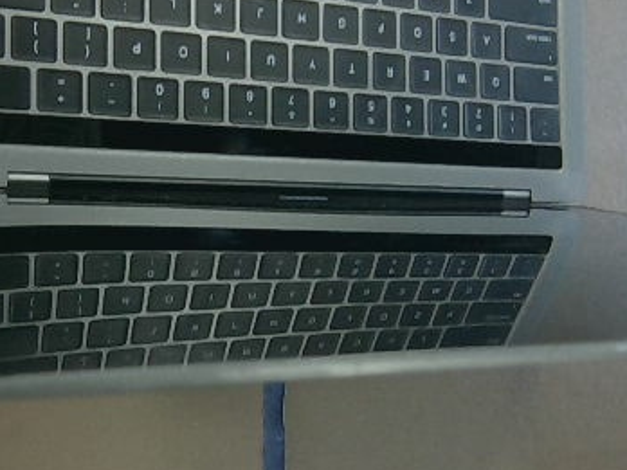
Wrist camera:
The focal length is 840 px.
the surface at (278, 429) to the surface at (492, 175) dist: 15.2 cm
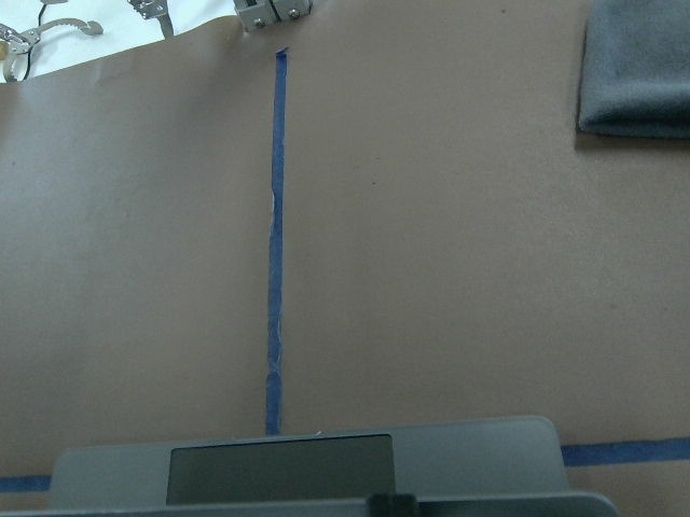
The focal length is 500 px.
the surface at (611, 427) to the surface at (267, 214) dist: 25.7 cm
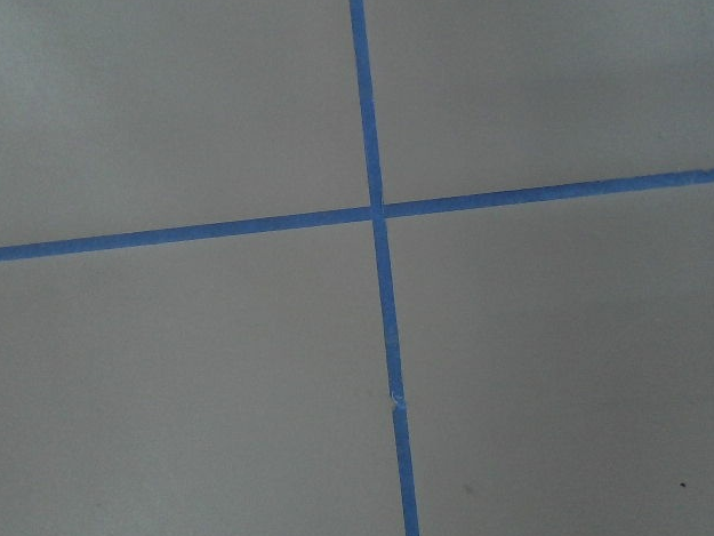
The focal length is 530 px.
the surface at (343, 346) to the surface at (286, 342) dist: 4.1 cm
